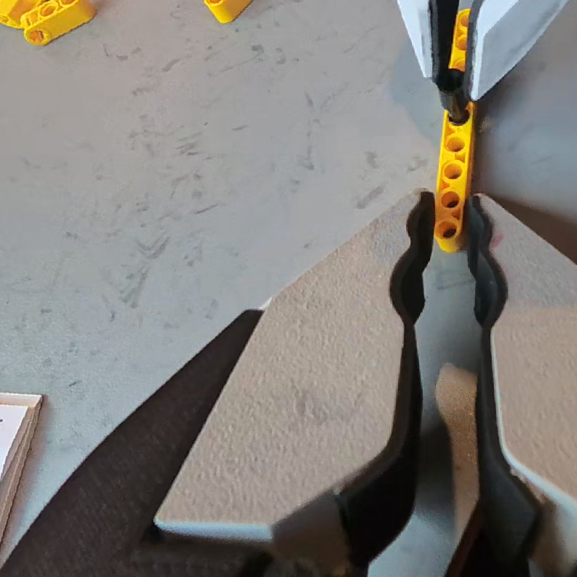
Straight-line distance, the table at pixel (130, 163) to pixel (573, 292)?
147 millimetres
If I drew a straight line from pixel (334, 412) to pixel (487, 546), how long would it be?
81 millimetres
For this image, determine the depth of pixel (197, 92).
196 millimetres
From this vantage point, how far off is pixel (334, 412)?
80 millimetres
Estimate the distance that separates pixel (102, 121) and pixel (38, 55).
43 millimetres
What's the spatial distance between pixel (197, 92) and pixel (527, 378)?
153 millimetres
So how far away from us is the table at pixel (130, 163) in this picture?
198 millimetres
